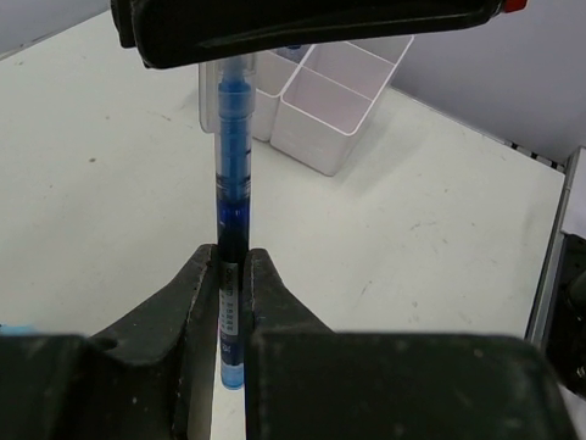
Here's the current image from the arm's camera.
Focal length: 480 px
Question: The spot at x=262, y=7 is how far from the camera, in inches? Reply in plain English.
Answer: I'd estimate 3.8 inches.

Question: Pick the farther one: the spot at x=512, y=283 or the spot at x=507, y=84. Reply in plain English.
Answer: I'd go with the spot at x=507, y=84.

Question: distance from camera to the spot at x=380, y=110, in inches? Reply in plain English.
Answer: Depth: 27.1 inches.

